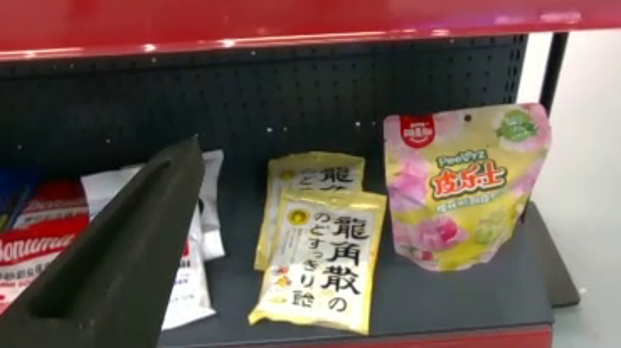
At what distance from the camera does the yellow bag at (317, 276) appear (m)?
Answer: About 0.627 m.
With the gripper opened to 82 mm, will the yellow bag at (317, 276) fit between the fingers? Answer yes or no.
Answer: No.
